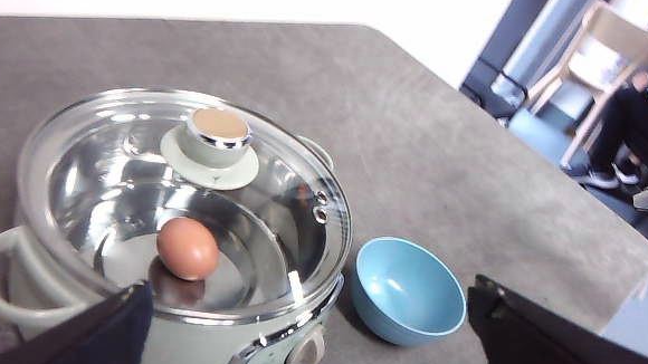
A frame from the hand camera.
If the gripper moves left in the camera's view, relative to the lid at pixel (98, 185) is it heading away from it or toward it?
toward it

If a tag for the gripper must sit beside it facing away from the egg at pixel (188, 251), should it go on the gripper's right or left side?
right

A crop window starts centred on the image; to bring it closer to the lid, should it slide left or right?
left

Is this statement true or false: the egg at pixel (188, 251) is not to the left of the round knob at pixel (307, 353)?
false

